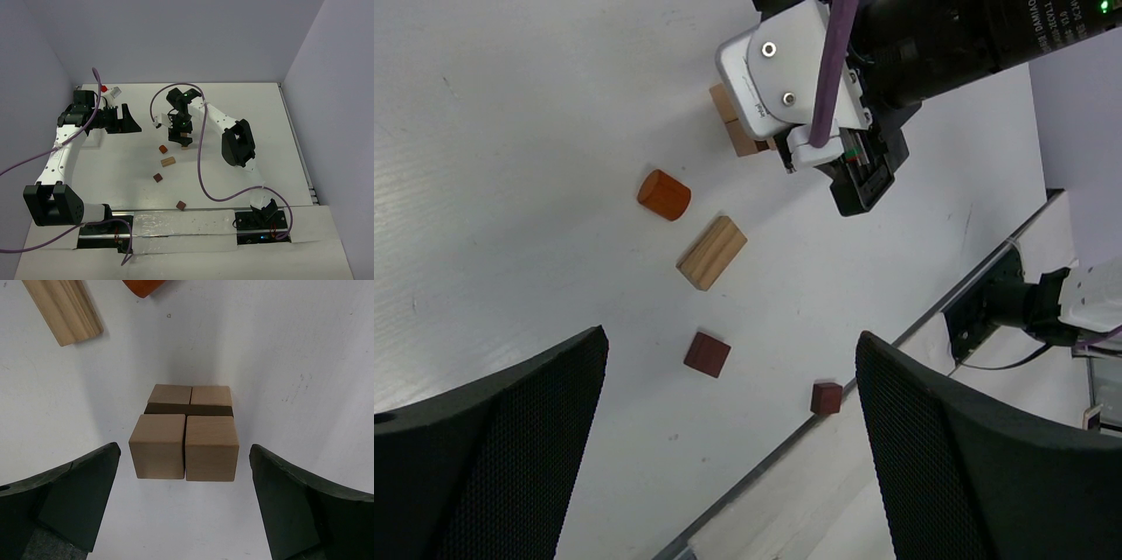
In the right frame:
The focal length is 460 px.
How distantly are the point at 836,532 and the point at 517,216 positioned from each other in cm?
46.9

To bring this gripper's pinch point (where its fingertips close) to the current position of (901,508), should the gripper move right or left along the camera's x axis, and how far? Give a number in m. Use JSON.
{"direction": "right", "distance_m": 0.041}

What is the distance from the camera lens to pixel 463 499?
0.08 meters

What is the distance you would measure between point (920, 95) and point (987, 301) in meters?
0.48

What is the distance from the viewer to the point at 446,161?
0.28 m

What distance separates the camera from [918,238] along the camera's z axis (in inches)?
21.82

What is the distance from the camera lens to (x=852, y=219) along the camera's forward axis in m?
0.49

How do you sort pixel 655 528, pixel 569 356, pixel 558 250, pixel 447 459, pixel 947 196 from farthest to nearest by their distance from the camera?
1. pixel 947 196
2. pixel 655 528
3. pixel 558 250
4. pixel 569 356
5. pixel 447 459

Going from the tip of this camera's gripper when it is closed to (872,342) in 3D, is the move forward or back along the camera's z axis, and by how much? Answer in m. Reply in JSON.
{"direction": "back", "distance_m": 0.018}

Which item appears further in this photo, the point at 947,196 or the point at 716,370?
the point at 947,196

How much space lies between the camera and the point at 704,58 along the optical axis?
1.215ft

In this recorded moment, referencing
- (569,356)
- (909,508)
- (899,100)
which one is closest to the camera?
(909,508)

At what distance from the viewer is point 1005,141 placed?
2.122 ft

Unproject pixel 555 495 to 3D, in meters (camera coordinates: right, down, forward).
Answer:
(-0.047, 0.053, 0.112)

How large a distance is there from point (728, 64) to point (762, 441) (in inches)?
14.11

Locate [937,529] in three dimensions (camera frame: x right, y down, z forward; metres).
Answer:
(0.035, 0.045, 0.083)

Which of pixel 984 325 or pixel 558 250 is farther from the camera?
pixel 984 325

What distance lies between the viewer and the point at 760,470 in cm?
44.5

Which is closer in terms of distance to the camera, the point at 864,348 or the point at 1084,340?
the point at 864,348

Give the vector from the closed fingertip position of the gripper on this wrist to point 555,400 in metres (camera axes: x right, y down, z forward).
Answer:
(-0.041, 0.011, -0.037)

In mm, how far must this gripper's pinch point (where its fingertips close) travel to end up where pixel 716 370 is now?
248

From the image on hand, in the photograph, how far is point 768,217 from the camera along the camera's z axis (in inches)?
16.63

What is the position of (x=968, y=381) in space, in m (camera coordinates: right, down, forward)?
(0.322, 0.142, 0.658)

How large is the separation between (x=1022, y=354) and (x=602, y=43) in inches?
30.10

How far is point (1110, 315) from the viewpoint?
0.47 m

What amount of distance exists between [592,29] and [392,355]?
25.0 cm

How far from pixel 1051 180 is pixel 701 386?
721mm
